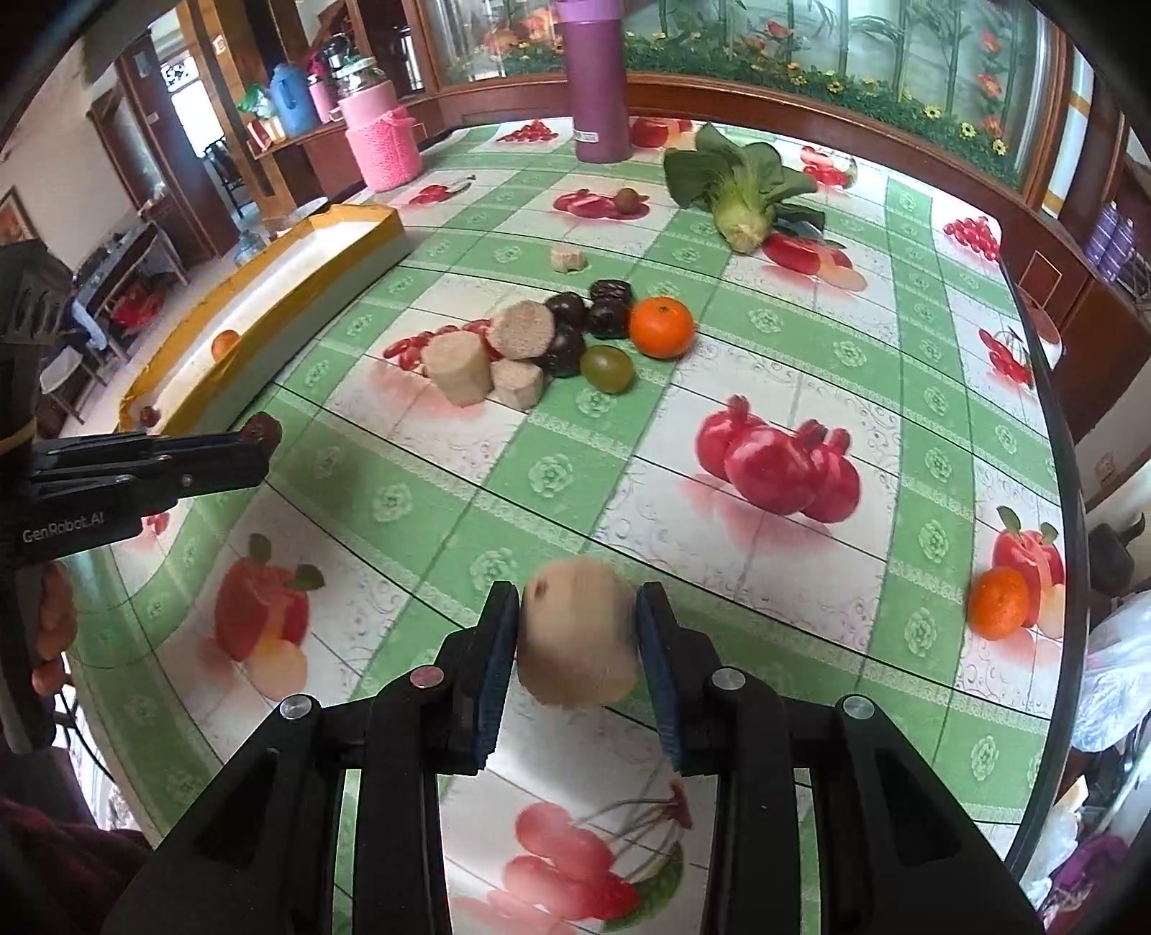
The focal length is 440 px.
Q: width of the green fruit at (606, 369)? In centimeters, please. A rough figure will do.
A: Roughly 3 centimeters.
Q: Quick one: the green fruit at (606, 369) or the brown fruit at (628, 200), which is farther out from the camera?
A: The brown fruit.
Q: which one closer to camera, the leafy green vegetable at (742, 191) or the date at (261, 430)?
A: The date is the nearer one.
